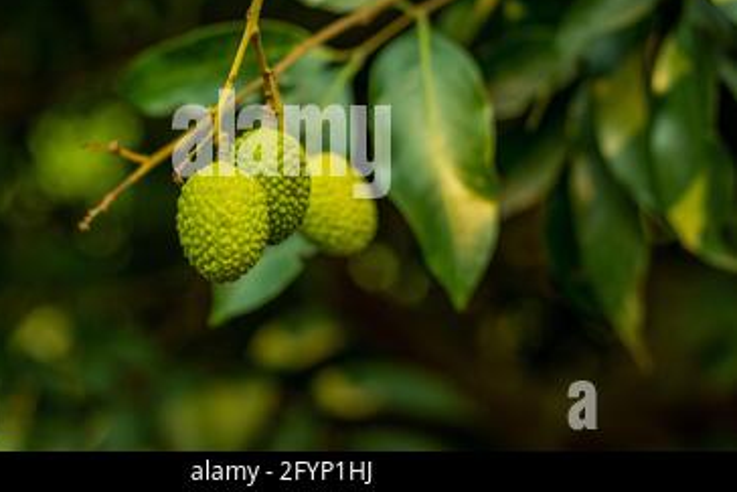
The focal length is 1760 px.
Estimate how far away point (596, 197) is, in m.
0.57
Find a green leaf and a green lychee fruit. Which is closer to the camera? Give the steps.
Green leaf: pixel (442, 154), depth ~ 49.9 cm
Green lychee fruit: pixel (223, 221), depth ~ 41.8 cm
Depths: 41.8 < 49.9
Closer to the camera: green lychee fruit
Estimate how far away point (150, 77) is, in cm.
54.0
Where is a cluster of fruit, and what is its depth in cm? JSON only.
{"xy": [270, 205], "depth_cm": 43.8}
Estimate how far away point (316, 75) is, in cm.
53.9
